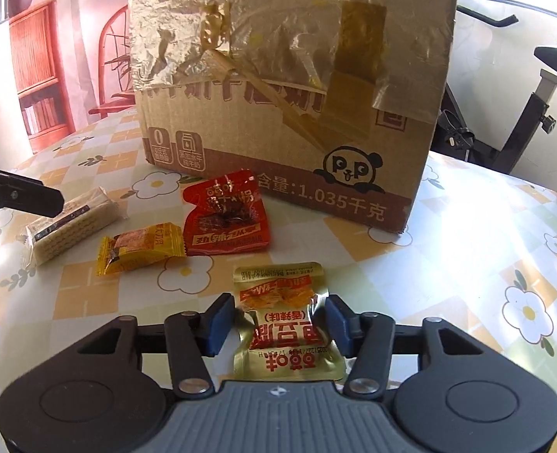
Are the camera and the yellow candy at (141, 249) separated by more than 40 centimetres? No.
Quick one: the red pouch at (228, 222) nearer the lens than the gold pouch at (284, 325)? No.
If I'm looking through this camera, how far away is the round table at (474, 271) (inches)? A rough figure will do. 7
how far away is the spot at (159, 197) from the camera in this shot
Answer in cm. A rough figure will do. 26
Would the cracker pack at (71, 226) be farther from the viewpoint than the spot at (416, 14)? Yes.
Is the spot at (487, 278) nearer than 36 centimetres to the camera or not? Yes.
